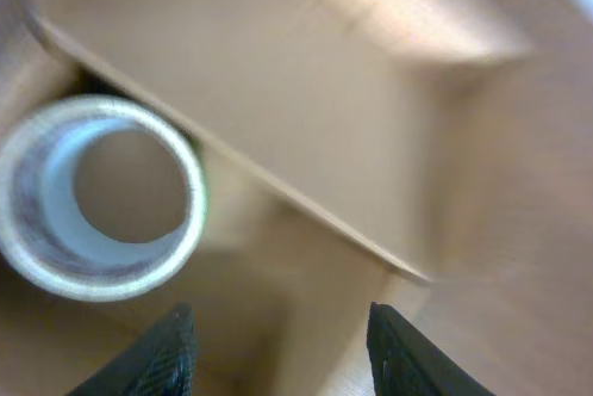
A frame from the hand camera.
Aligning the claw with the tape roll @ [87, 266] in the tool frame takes 9.9 cm left and 4.9 cm down.
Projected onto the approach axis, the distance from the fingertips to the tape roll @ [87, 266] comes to 8.5 cm.
